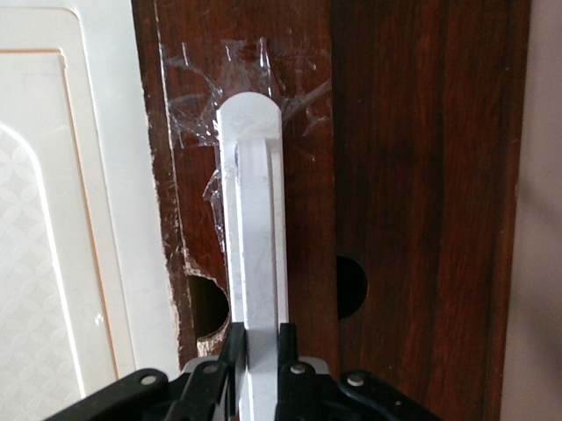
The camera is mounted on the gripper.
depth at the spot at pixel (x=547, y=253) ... 19 cm
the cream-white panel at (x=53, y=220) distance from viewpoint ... 19 cm
